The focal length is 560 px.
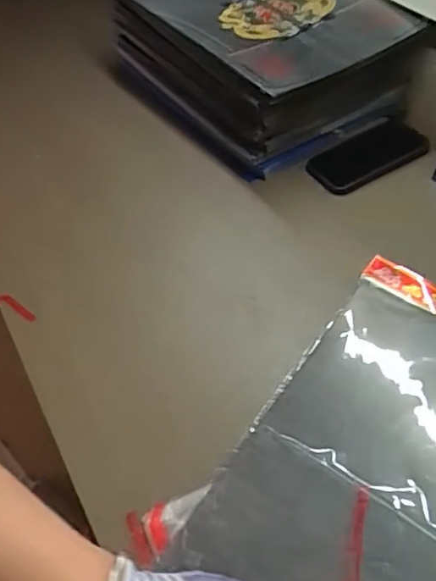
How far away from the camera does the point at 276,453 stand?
49.7 centimetres

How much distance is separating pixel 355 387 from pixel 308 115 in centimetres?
37.6

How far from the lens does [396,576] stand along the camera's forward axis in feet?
1.39

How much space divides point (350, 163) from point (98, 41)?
1.855 ft

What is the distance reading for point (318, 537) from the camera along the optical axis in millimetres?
452

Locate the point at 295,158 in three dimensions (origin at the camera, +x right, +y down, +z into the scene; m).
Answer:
(0.110, -0.186, 0.780)

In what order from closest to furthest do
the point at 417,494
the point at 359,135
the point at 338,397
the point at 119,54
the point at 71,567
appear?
the point at 71,567, the point at 417,494, the point at 338,397, the point at 359,135, the point at 119,54

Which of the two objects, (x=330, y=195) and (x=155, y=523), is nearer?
(x=155, y=523)

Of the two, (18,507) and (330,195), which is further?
(330,195)

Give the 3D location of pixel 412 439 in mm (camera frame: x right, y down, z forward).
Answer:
(165, 126, 472)

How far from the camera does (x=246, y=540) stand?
0.47 m

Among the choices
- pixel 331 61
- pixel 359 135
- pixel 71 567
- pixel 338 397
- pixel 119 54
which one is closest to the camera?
pixel 71 567

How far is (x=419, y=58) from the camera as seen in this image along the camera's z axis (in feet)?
2.51

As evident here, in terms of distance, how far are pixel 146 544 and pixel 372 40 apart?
0.65 meters

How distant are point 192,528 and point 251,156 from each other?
0.46 metres

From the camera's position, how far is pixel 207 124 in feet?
2.63

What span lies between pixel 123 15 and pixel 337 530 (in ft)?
2.70

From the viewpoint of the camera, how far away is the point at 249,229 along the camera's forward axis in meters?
0.77

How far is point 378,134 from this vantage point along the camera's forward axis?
812 millimetres

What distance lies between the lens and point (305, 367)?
0.55 metres

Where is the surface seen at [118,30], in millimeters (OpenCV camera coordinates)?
(-168, -442, 943)
